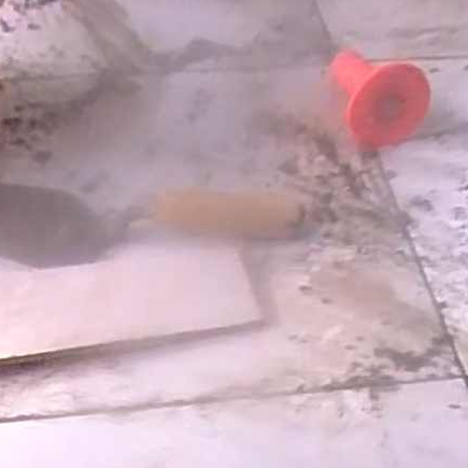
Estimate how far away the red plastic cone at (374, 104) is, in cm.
70.3
